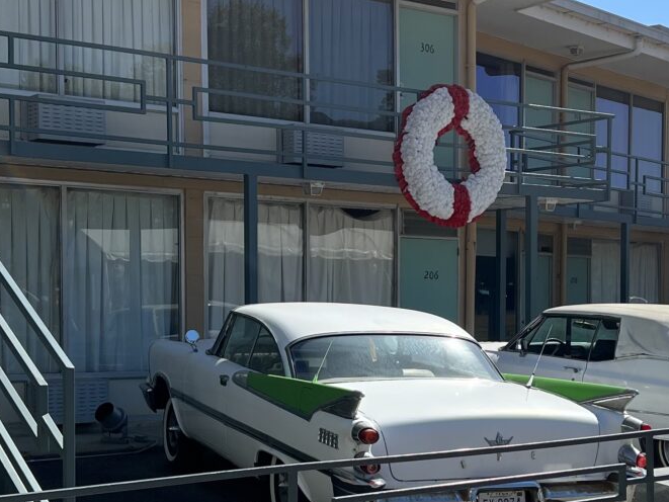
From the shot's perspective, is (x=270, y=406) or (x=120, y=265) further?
(x=120, y=265)

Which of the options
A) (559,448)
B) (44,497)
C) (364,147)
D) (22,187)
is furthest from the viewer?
(364,147)

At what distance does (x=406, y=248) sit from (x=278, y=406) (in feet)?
24.0

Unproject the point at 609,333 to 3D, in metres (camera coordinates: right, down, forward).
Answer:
(2.50, 0.75, 9.29)

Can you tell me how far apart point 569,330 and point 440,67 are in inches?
208

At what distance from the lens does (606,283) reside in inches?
758

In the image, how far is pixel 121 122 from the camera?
10825mm

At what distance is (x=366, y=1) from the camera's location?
42.4 ft

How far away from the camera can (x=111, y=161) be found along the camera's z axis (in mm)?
9687

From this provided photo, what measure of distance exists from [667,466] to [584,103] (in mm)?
10871

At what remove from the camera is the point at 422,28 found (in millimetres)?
13524

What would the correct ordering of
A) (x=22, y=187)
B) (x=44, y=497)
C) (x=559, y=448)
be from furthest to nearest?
(x=22, y=187)
(x=559, y=448)
(x=44, y=497)

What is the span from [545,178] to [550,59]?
368cm

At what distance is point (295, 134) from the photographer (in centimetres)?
1167

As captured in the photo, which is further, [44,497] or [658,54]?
[658,54]

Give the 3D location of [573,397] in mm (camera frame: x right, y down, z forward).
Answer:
(1622, 994, 6929)

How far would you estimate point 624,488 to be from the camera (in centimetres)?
579

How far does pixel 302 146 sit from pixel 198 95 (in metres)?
1.38

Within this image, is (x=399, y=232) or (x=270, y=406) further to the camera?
(x=399, y=232)

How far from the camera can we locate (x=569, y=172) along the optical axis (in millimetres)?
16777

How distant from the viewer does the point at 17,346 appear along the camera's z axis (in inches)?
190

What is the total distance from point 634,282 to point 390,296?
8.21 m

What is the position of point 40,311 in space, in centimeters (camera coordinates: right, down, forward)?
(-313, 64, 1058)
